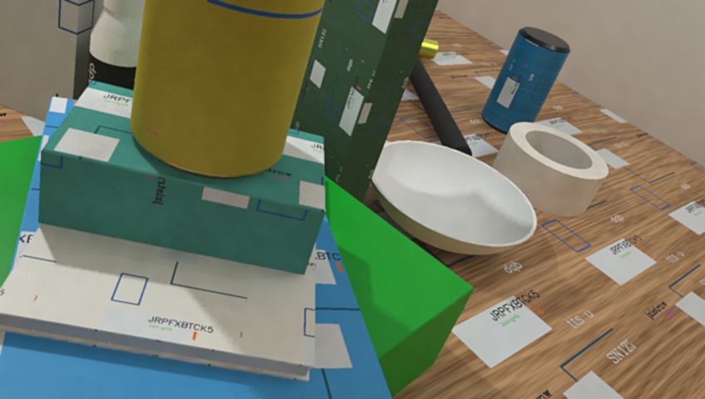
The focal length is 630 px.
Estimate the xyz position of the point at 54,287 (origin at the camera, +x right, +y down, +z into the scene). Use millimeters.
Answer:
(-124, 36, 261)

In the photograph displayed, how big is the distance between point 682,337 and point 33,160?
0.517 meters

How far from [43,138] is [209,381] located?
0.624ft

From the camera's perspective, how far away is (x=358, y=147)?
1.521 ft

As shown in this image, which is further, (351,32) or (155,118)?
(351,32)

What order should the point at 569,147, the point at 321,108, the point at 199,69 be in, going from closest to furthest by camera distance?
the point at 199,69 → the point at 321,108 → the point at 569,147

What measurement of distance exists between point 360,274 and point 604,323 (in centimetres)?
26.5

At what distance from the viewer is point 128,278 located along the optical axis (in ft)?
0.908

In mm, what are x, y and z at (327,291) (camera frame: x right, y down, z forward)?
(-13, 47, 324)

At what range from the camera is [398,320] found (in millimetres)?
340

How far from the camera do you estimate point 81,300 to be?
0.259 metres

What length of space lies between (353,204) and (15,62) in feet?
0.979

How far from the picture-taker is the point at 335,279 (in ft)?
1.095

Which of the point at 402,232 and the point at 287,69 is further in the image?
the point at 402,232

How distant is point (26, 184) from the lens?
340mm

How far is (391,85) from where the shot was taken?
1.453 feet

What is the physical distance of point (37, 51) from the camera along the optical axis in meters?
0.486
